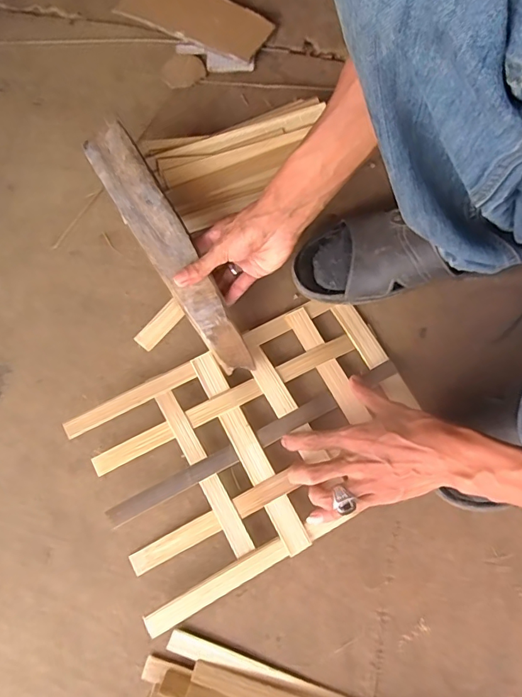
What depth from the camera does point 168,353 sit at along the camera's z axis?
0.53 metres

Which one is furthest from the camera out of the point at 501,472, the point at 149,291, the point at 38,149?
the point at 38,149

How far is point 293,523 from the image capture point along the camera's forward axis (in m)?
0.47

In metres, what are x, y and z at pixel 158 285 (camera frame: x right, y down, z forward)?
(-0.124, -0.076, 0.562)

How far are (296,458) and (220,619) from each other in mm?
170

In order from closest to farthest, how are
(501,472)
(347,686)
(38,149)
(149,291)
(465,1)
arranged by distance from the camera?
(465,1), (501,472), (347,686), (149,291), (38,149)

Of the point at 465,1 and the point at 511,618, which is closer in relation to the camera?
the point at 465,1

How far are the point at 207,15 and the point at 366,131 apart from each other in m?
0.44

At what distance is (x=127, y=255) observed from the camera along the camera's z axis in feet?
1.89

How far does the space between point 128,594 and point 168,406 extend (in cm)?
18.7

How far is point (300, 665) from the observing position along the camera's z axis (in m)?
0.43

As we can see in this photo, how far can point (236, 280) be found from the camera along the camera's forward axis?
528 millimetres

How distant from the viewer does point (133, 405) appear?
1.623ft

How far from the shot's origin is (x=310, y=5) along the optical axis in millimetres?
698

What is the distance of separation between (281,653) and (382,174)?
563 mm

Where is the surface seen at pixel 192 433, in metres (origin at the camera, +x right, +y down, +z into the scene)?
(-0.073, 0.090, 0.492)

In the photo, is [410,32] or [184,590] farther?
[184,590]

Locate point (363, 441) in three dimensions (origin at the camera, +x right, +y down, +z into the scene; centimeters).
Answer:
(9.5, 8.7, 43.2)

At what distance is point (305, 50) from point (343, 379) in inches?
19.49

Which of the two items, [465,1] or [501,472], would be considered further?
[501,472]

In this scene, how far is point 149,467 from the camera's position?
49.1cm

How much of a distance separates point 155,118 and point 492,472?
600 millimetres

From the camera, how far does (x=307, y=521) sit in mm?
464
